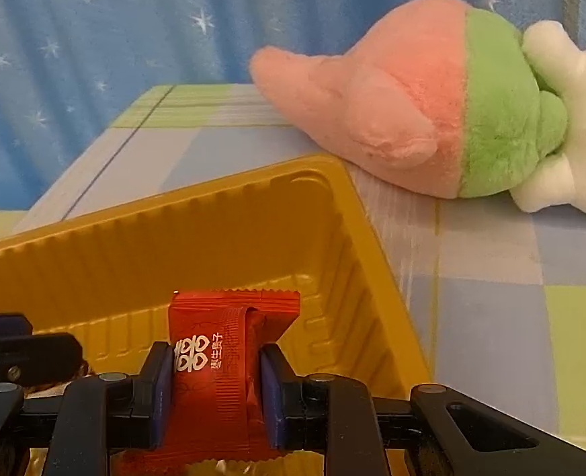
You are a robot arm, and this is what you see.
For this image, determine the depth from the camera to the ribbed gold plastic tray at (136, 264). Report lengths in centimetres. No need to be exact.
It's 29 cm away.
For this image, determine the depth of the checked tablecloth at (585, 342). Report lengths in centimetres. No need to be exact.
It's 26 cm away.
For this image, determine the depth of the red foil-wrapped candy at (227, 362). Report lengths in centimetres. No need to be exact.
It's 13 cm away.
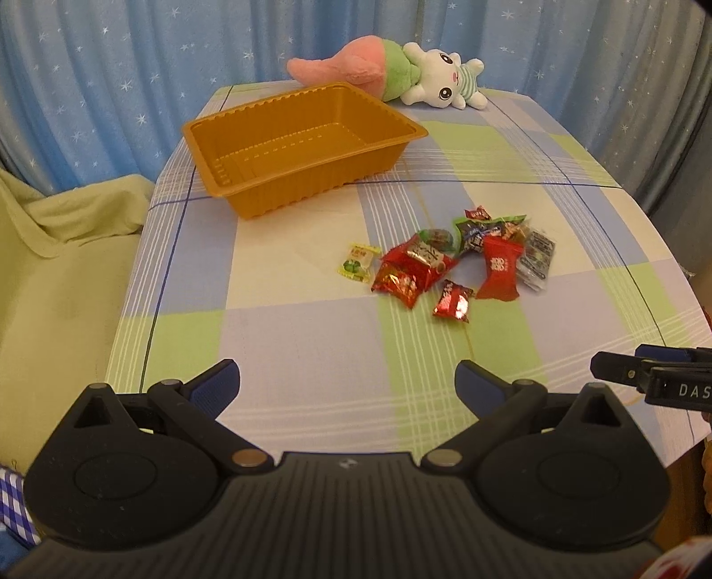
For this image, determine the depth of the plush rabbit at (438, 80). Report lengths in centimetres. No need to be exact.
It's 53 cm away.
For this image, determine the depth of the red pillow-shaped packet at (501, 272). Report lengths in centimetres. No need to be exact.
It's 31 cm away.
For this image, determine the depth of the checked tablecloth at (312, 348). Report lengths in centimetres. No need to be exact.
It's 29 cm away.
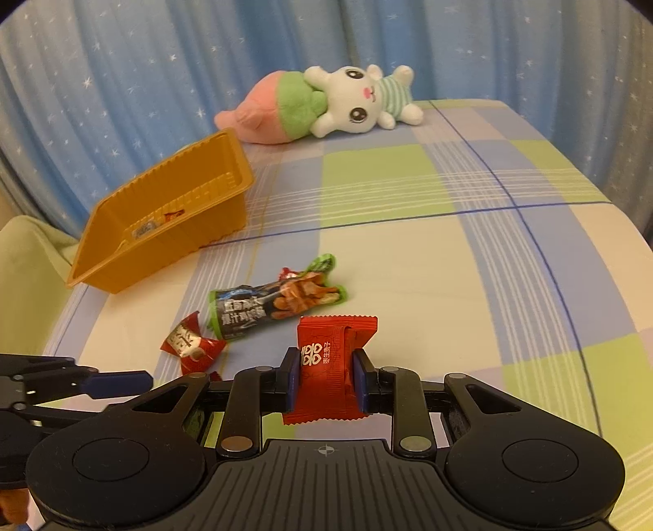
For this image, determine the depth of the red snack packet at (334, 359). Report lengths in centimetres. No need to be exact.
It's 14 cm away.
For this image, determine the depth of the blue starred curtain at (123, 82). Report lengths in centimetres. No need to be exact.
It's 57 cm away.
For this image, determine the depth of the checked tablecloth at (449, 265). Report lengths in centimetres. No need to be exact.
It's 26 cm away.
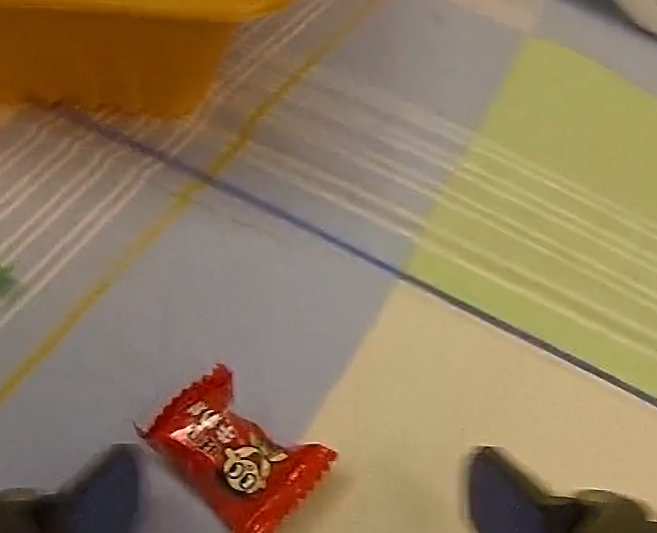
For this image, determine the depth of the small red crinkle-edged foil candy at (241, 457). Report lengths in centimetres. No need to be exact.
It's 16 cm away.
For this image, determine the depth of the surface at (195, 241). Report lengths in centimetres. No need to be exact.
It's 23 cm away.
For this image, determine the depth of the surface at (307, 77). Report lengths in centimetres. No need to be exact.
It's 29 cm away.
